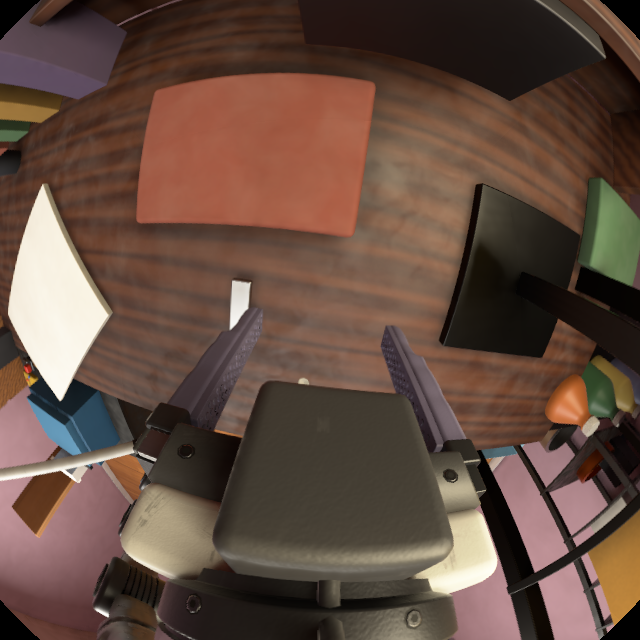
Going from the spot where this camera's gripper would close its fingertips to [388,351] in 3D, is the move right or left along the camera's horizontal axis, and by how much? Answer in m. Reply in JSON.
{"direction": "right", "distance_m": 0.040}

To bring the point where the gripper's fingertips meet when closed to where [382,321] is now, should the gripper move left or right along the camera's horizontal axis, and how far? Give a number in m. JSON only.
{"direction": "right", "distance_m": 0.064}

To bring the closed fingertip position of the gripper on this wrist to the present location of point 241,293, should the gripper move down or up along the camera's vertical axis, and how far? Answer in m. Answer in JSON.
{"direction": "up", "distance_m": 0.033}

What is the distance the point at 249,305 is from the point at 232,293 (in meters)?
0.022

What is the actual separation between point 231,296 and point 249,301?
2.0 centimetres

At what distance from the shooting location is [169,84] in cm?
16.6

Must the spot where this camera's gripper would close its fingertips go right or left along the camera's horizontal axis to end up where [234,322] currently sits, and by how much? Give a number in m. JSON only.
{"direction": "left", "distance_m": 0.094}

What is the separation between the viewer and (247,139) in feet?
0.564

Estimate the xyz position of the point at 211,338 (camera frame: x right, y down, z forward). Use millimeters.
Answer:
(-128, 22, 284)

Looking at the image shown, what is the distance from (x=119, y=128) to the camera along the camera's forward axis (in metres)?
0.183

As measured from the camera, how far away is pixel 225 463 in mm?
51

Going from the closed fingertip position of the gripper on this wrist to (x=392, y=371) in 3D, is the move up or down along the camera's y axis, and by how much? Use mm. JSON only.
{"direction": "down", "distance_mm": 24}

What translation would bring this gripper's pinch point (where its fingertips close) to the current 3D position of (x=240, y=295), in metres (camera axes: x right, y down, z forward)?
(-0.084, -0.031, 0.085)

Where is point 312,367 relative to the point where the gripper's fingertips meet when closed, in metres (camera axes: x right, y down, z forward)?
(-0.011, 0.049, 0.124)

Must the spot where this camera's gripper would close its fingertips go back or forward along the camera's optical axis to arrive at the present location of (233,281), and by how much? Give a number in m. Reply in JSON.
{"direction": "forward", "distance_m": 0.080}

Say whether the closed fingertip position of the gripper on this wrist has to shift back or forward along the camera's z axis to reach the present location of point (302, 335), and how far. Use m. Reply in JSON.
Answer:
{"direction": "forward", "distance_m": 0.109}

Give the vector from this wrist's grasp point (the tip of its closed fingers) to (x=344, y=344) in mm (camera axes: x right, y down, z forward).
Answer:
(25, 21, 111)

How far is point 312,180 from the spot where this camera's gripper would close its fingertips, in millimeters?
119

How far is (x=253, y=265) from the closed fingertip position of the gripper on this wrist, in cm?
12.3

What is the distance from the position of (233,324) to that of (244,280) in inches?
2.01
